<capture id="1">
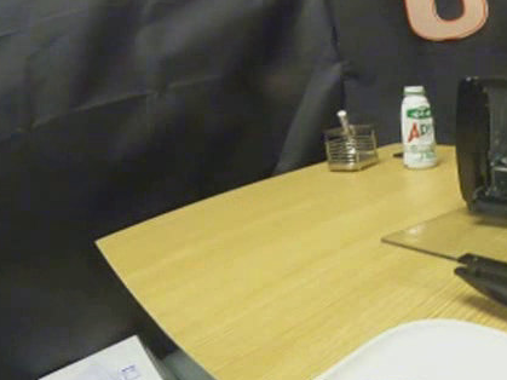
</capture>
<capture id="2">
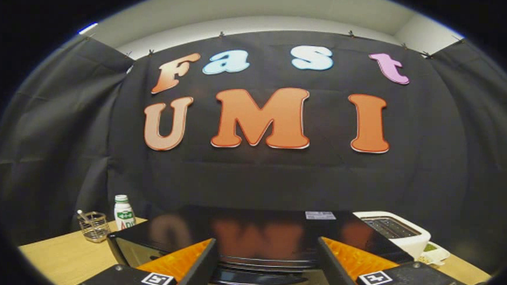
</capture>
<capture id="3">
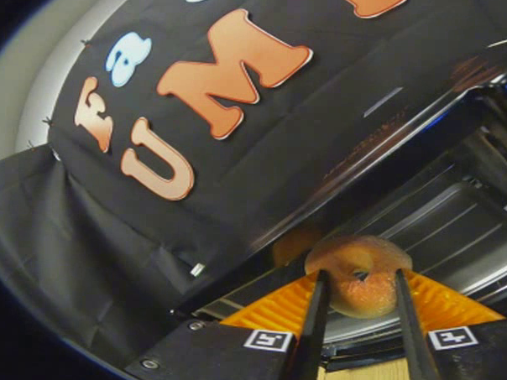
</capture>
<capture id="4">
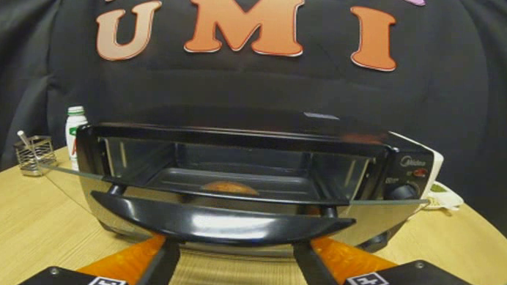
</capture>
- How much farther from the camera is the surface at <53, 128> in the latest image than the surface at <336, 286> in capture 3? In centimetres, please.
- 68.8 centimeters
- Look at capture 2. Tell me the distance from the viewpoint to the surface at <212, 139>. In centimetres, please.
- about 75.2 centimeters
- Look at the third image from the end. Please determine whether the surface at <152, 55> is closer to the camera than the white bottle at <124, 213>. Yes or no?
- no
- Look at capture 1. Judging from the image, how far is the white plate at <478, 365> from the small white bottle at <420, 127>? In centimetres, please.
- about 60.6 centimeters
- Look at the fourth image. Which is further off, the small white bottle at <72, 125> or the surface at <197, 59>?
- the surface at <197, 59>
